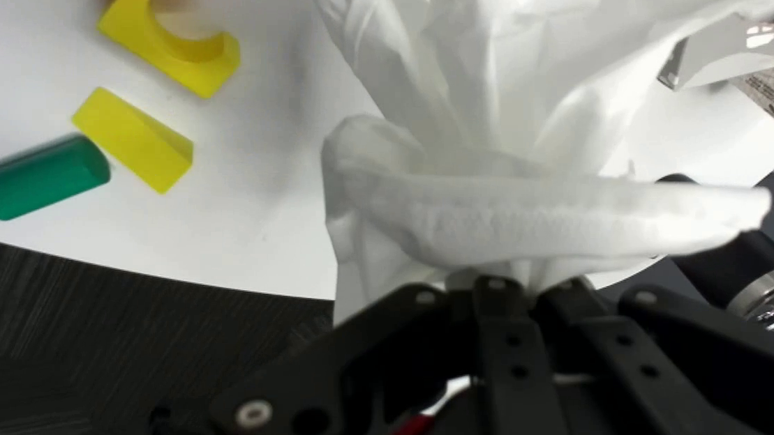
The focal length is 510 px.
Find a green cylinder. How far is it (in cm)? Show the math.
Pixel: (41, 178)
Opposite edges: (30, 149), (51, 204)
Span in pixels = √((51 - 30)² + (204 - 149)²) = 59 px
True span ≈ 3.3 cm
Depth = focal length × true span / span in pixels = 510 × 3.3 / 59 = 28.5 cm
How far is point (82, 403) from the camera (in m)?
1.66
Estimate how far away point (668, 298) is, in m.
0.12
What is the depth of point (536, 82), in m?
0.14
